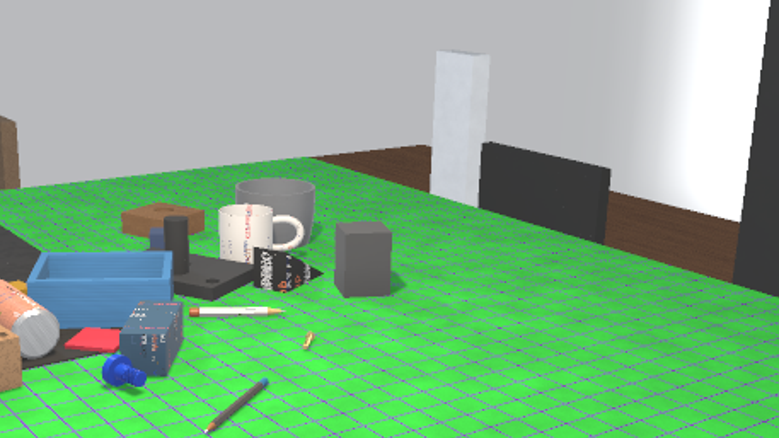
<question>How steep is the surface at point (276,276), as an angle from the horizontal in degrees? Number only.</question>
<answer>90</answer>
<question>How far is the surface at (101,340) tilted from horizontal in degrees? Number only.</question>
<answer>1</answer>
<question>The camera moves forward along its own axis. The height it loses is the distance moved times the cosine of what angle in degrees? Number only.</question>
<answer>76</answer>
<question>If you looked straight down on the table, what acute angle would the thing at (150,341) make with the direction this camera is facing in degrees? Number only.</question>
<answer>2</answer>
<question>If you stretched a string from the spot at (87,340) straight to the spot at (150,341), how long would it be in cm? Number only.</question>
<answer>12</answer>
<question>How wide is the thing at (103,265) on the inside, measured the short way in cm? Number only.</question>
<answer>10</answer>
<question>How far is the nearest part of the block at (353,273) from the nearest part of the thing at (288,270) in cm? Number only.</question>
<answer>3</answer>
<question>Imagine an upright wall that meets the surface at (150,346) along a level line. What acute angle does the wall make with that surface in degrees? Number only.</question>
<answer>0</answer>
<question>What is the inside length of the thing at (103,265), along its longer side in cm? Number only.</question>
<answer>14</answer>
